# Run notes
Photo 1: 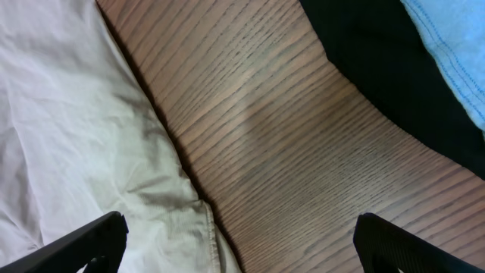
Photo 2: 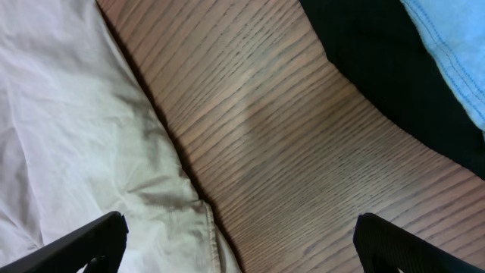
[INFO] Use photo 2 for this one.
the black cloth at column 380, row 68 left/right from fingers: 10 cm right
